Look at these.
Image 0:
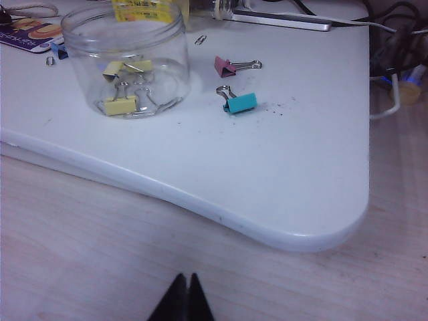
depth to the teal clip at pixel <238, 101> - 256 mm
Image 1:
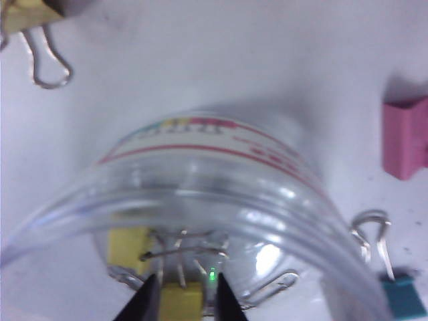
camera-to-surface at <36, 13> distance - 96 mm
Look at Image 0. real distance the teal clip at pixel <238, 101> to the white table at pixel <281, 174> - 79 mm
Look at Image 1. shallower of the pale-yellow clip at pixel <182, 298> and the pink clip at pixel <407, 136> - the pink clip
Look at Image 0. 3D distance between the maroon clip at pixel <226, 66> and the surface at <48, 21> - 297 mm
